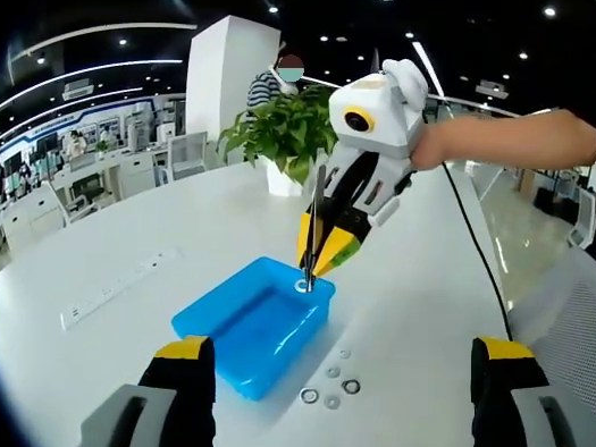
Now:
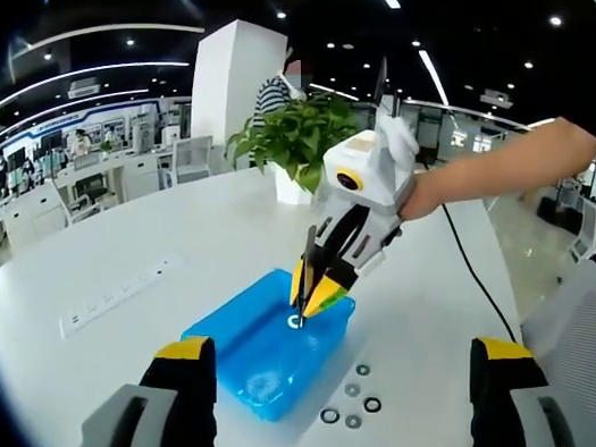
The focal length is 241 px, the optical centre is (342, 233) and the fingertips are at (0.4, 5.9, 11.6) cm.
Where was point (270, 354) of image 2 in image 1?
[256, 337]
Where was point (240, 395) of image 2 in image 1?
[225, 375]
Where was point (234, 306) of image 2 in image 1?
[224, 291]
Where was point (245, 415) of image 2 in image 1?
[231, 395]
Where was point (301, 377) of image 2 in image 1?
[282, 358]
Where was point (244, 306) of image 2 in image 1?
[233, 292]
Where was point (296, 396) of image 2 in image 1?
[278, 376]
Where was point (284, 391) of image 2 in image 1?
[265, 371]
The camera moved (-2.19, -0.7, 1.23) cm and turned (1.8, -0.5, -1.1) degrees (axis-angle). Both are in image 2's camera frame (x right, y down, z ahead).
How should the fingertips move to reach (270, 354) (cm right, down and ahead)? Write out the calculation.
Same point in image 1: (256, 337)
Lens distortion: too large to triangulate
Depth: about 24.2 cm
Right of the camera: about -8.2 cm
Down from the camera: about 13.9 cm
From the fingertips = (right, down, depth) - fingertips = (-8.2, 13.9, 24.2) - (0.4, 5.9, 11.6) = (-8.6, 8.0, 12.6) cm
Would the fingertips close on that exact spot? no
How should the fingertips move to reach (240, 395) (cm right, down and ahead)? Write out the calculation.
Same point in image 1: (225, 375)
Lens distortion: too large to triangulate
Depth: about 15.3 cm
Right of the camera: about -8.5 cm
Down from the camera: about 13.4 cm
From the fingertips = (right, down, depth) - fingertips = (-8.5, 13.4, 15.3) - (0.4, 5.9, 11.6) = (-8.9, 7.5, 3.7) cm
Would the fingertips close on that exact spot? no
